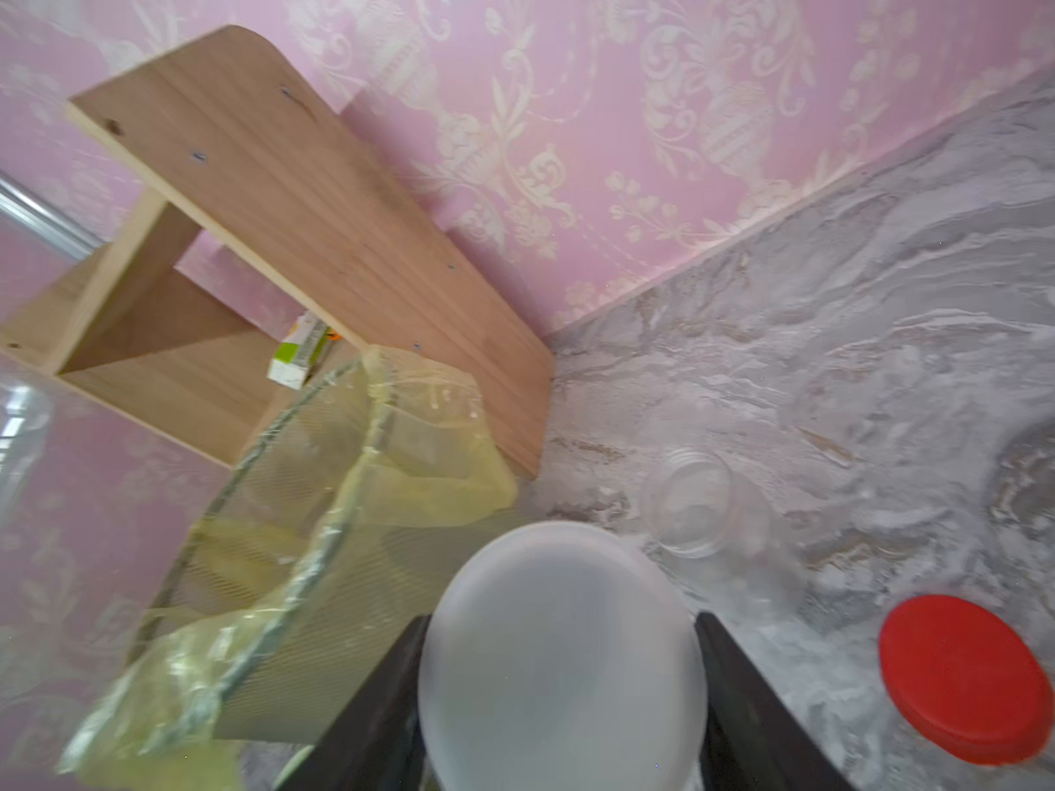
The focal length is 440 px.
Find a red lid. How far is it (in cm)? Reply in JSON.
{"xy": [963, 679], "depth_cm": 22.7}
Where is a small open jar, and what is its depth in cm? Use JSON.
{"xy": [697, 503], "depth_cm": 27.0}
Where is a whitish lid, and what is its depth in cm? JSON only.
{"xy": [560, 684], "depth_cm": 8.9}
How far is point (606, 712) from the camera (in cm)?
8.7
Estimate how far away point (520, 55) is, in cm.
48.2
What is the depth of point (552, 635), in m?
0.093
